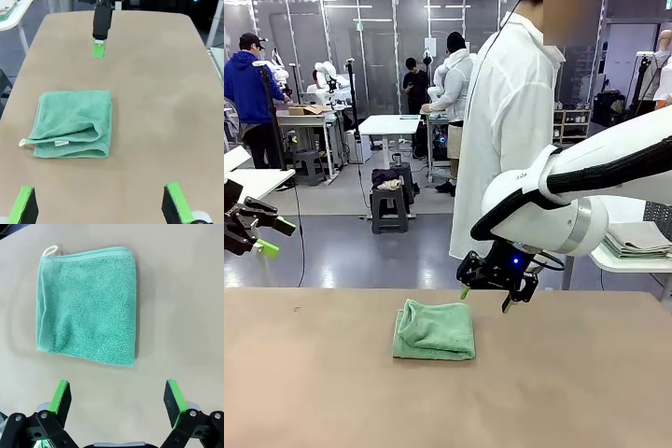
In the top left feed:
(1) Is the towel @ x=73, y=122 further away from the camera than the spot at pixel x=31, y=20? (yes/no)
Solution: no
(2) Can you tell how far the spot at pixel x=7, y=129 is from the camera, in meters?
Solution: 0.514
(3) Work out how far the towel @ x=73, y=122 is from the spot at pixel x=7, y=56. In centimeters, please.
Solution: 207.5
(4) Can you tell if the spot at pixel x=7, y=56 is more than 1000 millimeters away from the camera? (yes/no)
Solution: yes
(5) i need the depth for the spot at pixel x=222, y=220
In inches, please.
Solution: 14.8
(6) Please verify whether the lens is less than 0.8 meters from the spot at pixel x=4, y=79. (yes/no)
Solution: no
